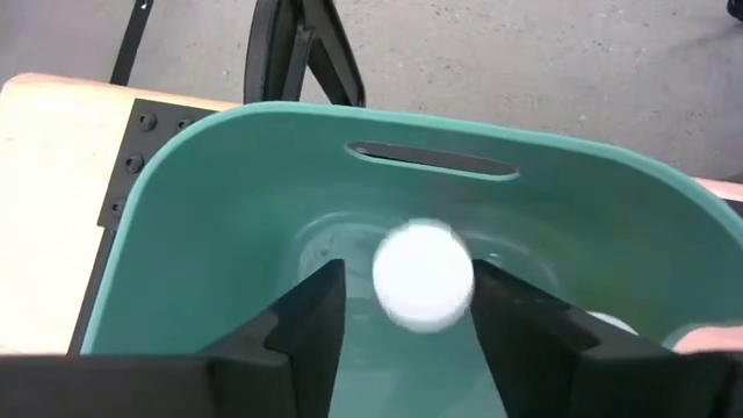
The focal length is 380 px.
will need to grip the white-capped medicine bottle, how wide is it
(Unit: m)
0.026 metres.

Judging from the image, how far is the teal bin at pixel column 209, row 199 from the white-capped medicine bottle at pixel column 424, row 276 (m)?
0.068 metres.

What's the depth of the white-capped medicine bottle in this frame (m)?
0.096 metres.

